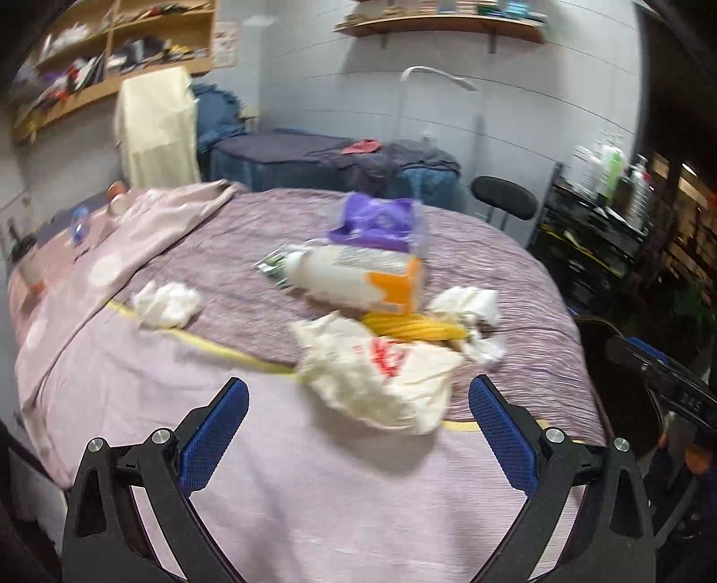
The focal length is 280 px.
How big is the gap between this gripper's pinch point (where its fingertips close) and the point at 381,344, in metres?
0.088

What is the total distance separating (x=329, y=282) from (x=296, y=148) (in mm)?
1164

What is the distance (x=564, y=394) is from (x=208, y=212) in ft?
2.226

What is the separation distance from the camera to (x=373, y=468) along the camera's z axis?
15.5 centimetres

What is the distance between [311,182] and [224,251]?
0.660m

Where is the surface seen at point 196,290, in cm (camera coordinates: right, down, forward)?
(-21.6, -1.4, 31.9)

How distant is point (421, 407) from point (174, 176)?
1.532m

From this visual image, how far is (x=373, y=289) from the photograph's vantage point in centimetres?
24.2

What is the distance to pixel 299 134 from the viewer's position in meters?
1.880

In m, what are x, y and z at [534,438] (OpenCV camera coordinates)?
(0.053, 0.041, 0.063)

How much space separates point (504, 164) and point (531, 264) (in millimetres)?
969

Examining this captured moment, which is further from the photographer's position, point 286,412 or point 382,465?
point 286,412

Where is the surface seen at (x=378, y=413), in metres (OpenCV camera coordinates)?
(0.012, 0.070, 0.161)

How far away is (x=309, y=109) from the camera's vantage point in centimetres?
174.9

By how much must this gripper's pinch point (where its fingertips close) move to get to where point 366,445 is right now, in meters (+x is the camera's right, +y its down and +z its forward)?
(0.005, 0.063, 0.039)

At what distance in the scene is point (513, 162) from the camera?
1011 mm

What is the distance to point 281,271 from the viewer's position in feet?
1.075

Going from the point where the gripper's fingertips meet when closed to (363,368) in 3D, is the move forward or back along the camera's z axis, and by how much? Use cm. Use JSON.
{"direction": "forward", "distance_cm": 3.3}

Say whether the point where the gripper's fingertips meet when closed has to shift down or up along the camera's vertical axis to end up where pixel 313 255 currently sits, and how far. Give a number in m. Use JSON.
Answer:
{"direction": "up", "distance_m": 0.080}

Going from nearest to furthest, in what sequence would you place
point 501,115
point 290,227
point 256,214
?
1. point 290,227
2. point 256,214
3. point 501,115

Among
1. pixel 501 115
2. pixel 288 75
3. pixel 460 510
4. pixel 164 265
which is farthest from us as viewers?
pixel 288 75

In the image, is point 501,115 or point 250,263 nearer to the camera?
point 250,263

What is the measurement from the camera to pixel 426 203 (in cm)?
98.0

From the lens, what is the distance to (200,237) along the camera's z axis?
44.3cm

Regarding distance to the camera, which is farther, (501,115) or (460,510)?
(501,115)

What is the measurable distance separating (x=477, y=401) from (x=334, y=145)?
1.114 meters

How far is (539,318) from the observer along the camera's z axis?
0.962ft
